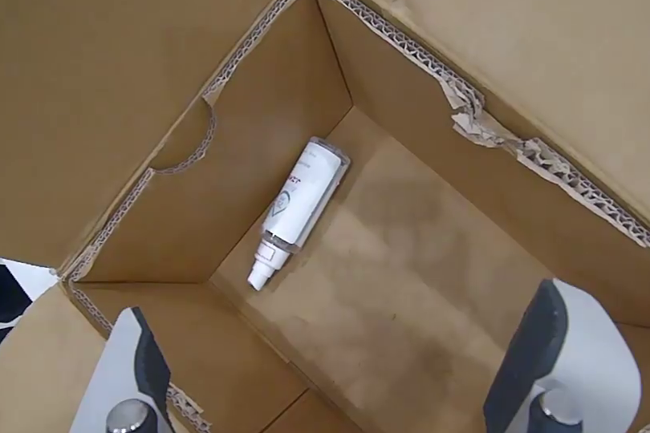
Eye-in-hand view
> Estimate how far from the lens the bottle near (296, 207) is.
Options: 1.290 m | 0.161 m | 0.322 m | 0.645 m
0.322 m
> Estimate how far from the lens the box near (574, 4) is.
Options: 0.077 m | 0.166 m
0.166 m
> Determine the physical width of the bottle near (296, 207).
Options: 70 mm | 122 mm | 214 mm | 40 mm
40 mm
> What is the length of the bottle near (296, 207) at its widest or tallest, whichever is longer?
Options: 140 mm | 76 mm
140 mm
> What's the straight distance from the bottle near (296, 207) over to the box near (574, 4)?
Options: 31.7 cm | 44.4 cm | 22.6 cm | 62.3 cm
22.6 cm
